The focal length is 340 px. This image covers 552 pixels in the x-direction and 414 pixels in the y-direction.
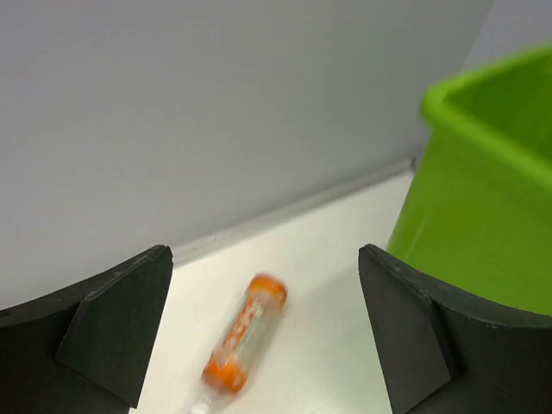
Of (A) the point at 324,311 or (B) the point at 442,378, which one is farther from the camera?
(A) the point at 324,311

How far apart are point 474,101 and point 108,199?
0.502 m

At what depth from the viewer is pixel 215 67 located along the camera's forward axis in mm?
442

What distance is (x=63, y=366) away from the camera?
0.250 feet

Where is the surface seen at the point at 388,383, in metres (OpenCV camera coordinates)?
(0.037, 0.058, 0.112)

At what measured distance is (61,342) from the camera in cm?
7.6

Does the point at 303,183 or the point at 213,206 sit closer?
the point at 213,206

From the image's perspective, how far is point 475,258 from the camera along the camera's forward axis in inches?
13.47

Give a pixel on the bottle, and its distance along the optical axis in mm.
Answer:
(244,331), 501 mm

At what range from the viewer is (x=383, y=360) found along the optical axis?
117mm

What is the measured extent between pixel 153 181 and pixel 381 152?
516mm

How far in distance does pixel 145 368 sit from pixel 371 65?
58.9 centimetres

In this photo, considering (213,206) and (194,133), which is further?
(213,206)

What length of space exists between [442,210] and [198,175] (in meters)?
0.369

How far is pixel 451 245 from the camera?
1.192 feet

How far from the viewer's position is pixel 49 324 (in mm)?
72

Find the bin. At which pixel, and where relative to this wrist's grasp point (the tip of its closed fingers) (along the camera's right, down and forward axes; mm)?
[482,198], offset (192, -28, 155)

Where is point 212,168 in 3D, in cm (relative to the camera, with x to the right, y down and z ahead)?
(-10.9, -7.2, 56.1)

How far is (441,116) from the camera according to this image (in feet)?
0.998
